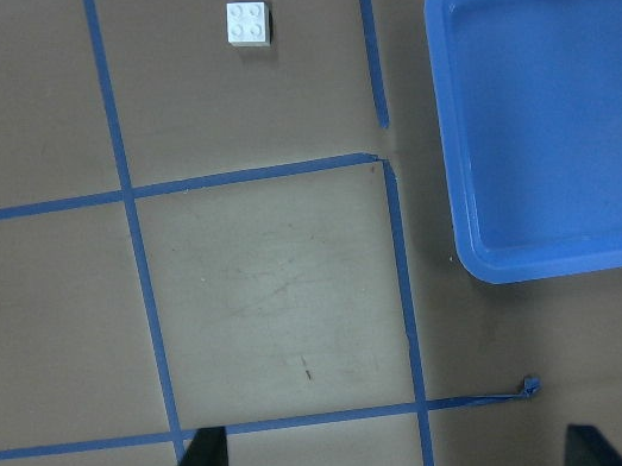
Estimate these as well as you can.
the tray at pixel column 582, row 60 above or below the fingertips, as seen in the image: above
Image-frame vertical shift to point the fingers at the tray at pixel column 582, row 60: up
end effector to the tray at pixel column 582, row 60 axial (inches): 13
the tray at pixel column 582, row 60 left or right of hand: right
